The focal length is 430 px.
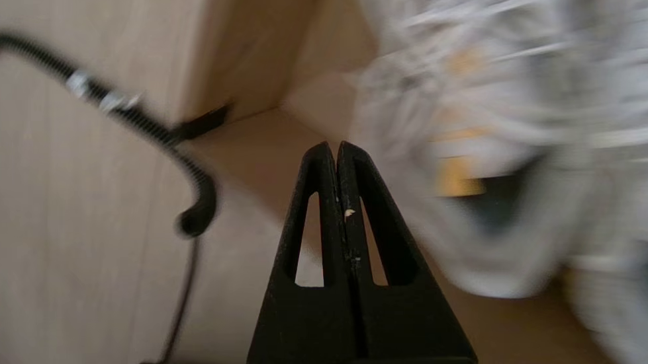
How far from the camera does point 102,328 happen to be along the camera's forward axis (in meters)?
0.659

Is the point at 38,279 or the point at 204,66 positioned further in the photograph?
the point at 38,279

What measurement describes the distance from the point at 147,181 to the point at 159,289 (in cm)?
15.1

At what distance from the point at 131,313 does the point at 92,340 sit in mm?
151

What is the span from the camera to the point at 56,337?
755mm

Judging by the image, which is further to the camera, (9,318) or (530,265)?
(9,318)

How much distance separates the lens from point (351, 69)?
28.7cm

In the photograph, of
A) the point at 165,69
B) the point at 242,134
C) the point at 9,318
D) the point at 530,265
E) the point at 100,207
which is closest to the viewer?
the point at 530,265

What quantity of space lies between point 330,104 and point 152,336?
0.468 m

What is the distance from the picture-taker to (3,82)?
60.8 cm

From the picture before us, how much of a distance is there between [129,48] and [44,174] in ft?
1.038

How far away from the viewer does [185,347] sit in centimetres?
55.8

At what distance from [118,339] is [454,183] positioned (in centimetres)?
64.4

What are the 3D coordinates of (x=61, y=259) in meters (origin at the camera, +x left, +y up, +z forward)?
(0.423, -0.126, 0.663)

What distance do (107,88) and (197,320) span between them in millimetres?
300

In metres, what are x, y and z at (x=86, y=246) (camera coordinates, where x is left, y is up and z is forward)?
(0.353, -0.096, 0.612)

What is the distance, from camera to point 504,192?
0.171 metres

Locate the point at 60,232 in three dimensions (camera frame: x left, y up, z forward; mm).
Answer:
(410, -78, 639)

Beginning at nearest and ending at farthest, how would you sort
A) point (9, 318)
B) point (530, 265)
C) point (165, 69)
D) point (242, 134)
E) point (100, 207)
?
point (530, 265) → point (242, 134) → point (165, 69) → point (100, 207) → point (9, 318)

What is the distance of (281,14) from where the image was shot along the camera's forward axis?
0.255 meters

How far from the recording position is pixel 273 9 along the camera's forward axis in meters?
0.247

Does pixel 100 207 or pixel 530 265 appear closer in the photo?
pixel 530 265

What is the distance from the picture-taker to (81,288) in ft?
2.154
